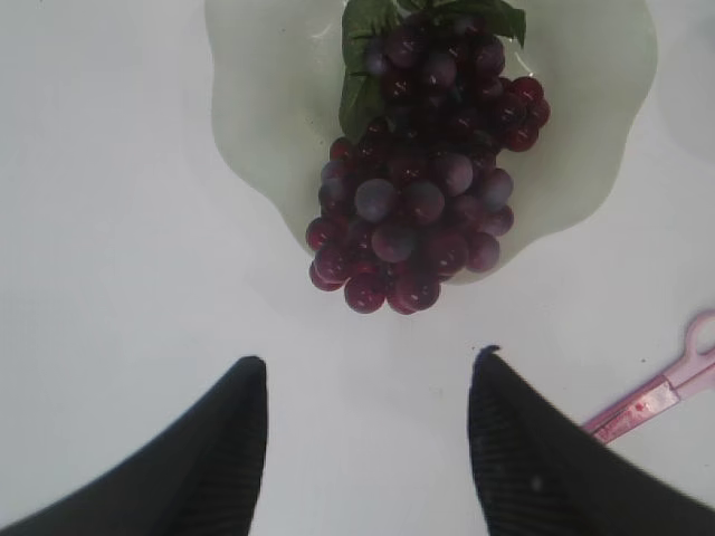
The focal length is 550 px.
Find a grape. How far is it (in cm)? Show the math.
Location: (419, 189)
Opposite edges: (410, 184), (437, 218)
Apparent size = √((437 − 410)² + (218 − 184)²) = 43 px
Physical size ≈ 1.8 cm
Depth = focal length × physical size ÷ apparent size = 550 × 1.8 ÷ 43 = 23.0 cm
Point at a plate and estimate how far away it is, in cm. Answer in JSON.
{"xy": [257, 101], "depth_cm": 28.7}
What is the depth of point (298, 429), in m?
0.34
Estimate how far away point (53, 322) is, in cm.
34.2
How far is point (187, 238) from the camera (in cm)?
33.4
